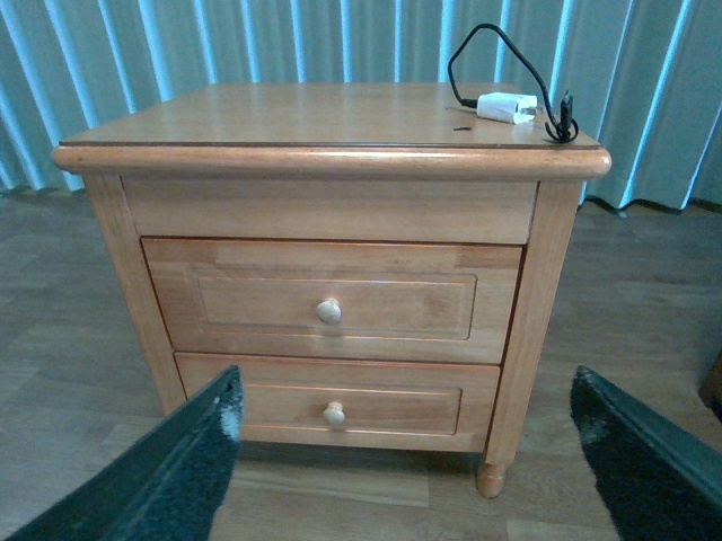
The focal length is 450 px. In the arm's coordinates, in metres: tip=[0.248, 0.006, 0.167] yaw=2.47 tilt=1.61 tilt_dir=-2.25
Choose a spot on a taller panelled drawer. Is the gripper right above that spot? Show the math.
Taller panelled drawer: at (333, 301)
Going straight down, the gripper lands: below the image
Offset right in the image ≈ -0.042 m
Offset up in the image ≈ 0.315 m
Image right, in the arm's axes = (cos(yaw), sin(yaw)) = (cos(2.47), sin(2.47)) = (-0.783, 0.622)
Image up, in the arm's axes = (-sin(yaw), cos(yaw)) = (-0.622, -0.783)
Move = offset right × image right + offset up × image up = -0.042 × (-0.783, 0.622) + 0.315 × (-0.622, -0.783) = (-0.163, -0.273) m
New position = tip + move = (0.248, 0.006) + (-0.163, -0.273) = (0.085, -0.267) m
Length of the move = √((-0.163)² + (-0.273)²) = 0.318 m
Lined up (within 0.02 m)? 0.318 ≥ 0.02, so no
